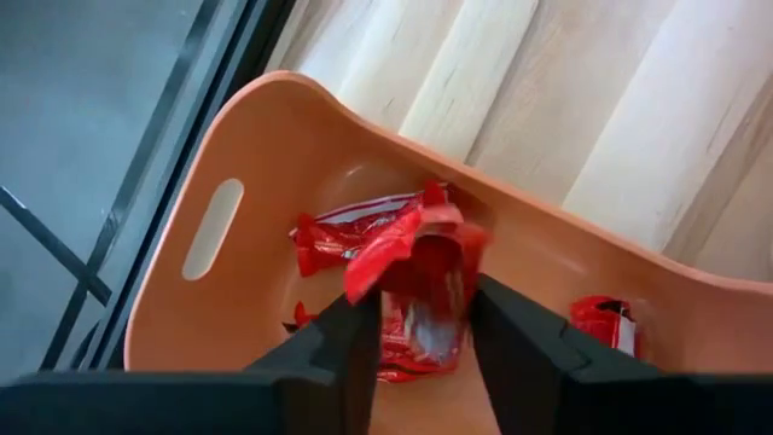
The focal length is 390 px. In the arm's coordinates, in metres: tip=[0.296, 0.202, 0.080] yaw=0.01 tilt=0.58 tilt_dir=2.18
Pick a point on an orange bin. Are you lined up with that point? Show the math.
Orange bin: at (312, 161)
Where the gripper would land: (426, 289)
Gap right in the picture ≈ -0.065 m
Gap up in the picture ≈ 0.055 m
Picture right, in the arm's axes = (cos(yaw), sin(yaw)) = (cos(0.01), sin(0.01)) = (1.000, 0.010)
Picture up, in the arm's axes = (-sin(yaw), cos(yaw)) = (-0.010, 1.000)
Move = gap right × picture right + gap up × picture up = -0.065 × (1.000, 0.010) + 0.055 × (-0.010, 1.000) = (-0.066, 0.054) m
Target = tip + move = (0.296, 0.202) + (-0.066, 0.054) = (0.230, 0.256) m
Length of the move = √((-0.066)² + 0.054²) = 0.085 m
Lined up (within 0.02 m)? 0.085 ≥ 0.02, so no
